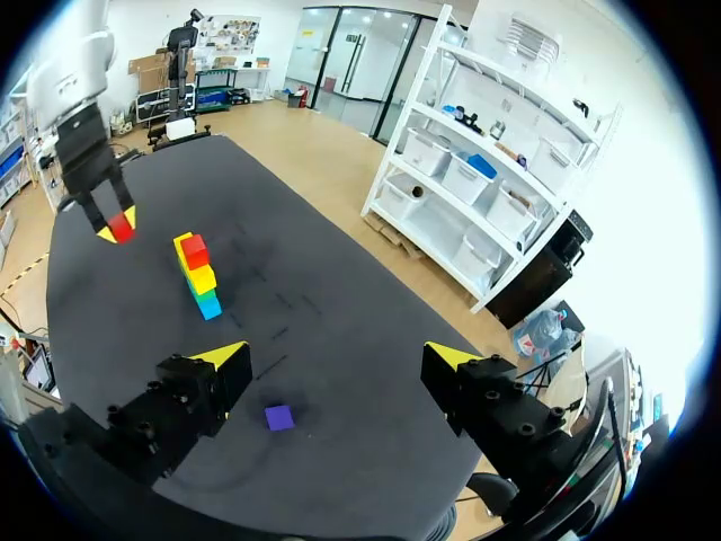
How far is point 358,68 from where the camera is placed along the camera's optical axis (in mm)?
2629

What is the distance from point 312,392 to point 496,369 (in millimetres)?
284

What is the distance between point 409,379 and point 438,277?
56.07 inches

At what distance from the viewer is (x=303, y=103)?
3.380 meters

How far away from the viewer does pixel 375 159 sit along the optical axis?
268.0cm

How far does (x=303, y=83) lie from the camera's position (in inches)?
127.32

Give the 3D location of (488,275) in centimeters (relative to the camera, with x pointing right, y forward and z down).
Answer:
(106.3, 154.8, 9.6)

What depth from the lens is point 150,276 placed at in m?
0.316

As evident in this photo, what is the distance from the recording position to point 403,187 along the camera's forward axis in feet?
5.195

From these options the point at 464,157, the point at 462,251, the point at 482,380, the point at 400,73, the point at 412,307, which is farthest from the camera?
the point at 400,73

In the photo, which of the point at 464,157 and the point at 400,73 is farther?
the point at 400,73

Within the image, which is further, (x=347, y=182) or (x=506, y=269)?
(x=347, y=182)

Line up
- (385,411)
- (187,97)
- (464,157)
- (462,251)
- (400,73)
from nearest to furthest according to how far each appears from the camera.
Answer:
(385,411)
(464,157)
(462,251)
(187,97)
(400,73)

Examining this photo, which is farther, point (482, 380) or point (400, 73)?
point (400, 73)

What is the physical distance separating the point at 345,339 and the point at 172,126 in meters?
2.590

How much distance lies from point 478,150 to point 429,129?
0.423 metres

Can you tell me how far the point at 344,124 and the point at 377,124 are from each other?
60.8cm

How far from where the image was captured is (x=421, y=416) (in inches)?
11.90

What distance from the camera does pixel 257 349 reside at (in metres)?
0.310

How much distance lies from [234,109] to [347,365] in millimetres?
3857

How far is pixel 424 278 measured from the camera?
1595mm

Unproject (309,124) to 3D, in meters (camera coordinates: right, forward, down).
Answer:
(-0.512, 2.933, -1.950)

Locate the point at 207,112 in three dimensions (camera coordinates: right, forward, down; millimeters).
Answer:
(-1985, 2499, -2174)
